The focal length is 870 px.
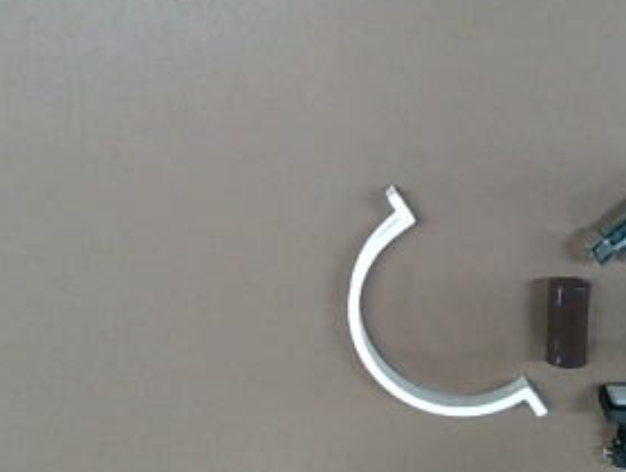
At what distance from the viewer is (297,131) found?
2.081 feet

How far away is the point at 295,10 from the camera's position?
2.022 ft

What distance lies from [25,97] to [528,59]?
368 millimetres

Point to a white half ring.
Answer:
(362,342)

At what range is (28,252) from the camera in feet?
2.197

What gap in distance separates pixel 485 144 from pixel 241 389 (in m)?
0.263

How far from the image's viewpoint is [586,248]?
0.634 metres

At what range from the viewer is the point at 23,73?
2.104ft

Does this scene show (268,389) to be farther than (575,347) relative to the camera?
Yes

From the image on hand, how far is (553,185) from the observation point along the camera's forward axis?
2.058ft

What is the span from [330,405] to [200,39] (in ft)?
0.960

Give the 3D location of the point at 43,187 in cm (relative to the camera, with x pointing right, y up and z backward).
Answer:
(-20.3, 3.7, -65.8)

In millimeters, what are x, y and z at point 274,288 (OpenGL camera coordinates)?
(-29, -39, -660)

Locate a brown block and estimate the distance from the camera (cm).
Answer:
(564,322), 62.8 cm

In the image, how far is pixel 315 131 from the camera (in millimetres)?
633

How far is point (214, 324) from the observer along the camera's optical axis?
0.669 meters

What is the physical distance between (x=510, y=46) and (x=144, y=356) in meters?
0.360

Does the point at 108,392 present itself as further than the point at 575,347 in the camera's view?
Yes
